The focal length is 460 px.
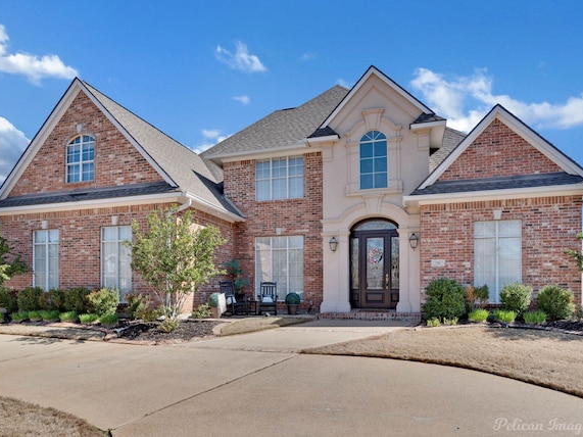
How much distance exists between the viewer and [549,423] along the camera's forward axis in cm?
472

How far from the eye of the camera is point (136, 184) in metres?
14.1

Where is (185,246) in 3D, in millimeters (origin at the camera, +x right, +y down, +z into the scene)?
(-2522, 666, 10923)

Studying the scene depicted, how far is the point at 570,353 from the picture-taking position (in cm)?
770

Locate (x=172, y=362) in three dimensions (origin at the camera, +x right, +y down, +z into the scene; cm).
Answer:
(-201, 243, 773)

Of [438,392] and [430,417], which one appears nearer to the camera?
[430,417]

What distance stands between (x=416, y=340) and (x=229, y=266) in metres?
8.39

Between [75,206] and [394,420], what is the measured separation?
40.7 ft

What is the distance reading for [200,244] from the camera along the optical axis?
441 inches

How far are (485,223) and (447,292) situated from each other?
7.89ft

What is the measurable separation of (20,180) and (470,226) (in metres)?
14.6

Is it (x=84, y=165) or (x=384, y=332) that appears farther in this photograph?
(x=84, y=165)

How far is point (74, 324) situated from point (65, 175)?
17.9 ft

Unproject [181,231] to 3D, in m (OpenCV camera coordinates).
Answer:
(-2.64, 0.31, 11.01)

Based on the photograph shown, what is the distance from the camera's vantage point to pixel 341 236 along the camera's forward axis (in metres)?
15.0

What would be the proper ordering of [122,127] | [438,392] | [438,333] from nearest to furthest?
1. [438,392]
2. [438,333]
3. [122,127]

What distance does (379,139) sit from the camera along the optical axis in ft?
49.1

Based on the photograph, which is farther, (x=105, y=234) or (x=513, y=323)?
(x=105, y=234)

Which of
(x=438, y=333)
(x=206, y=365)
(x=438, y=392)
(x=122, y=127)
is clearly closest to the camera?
(x=438, y=392)

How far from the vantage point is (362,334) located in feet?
34.0

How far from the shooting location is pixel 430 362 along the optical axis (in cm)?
745

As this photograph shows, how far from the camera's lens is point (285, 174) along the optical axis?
16328 millimetres

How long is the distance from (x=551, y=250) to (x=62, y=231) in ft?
46.4
